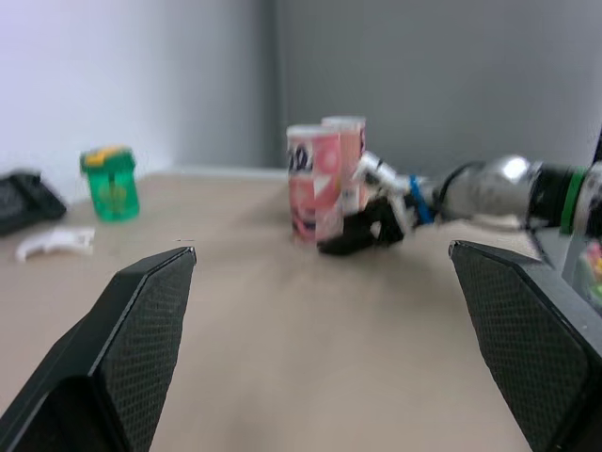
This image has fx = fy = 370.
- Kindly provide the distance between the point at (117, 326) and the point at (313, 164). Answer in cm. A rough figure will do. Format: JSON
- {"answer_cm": 41}
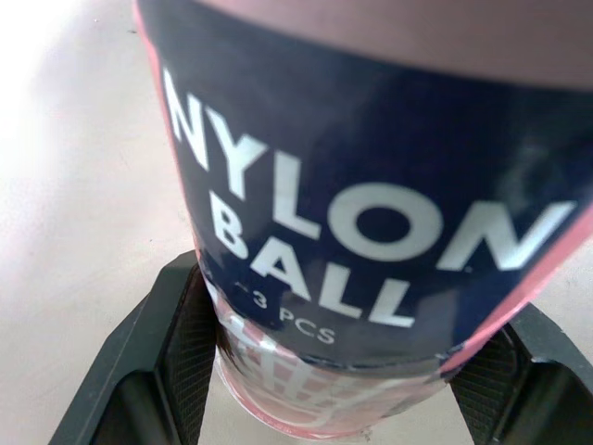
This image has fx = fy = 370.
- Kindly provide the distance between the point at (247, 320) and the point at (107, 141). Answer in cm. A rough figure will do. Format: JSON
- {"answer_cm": 11}
